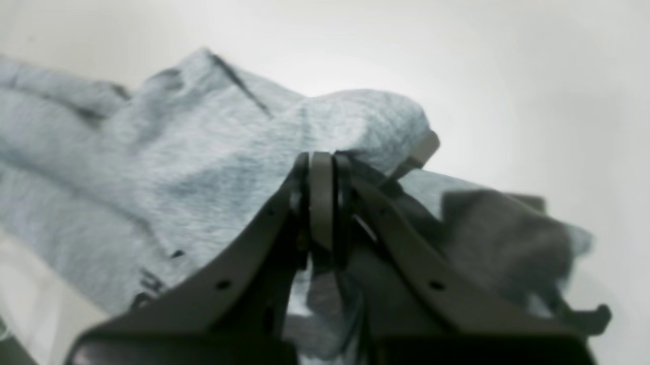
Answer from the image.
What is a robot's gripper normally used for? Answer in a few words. Grasping and holding things
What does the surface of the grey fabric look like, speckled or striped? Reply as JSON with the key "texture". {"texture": "speckled"}
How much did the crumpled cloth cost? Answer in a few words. Can't tell from the photo
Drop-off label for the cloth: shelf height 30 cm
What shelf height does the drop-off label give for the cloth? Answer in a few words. 30 cm
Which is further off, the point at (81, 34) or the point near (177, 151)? point at (81, 34)
